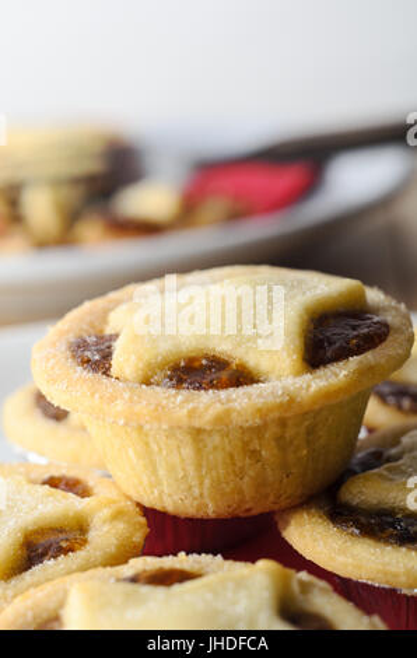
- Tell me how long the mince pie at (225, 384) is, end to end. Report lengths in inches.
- 2.6 inches
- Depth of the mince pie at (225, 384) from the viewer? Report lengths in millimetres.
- 240 millimetres
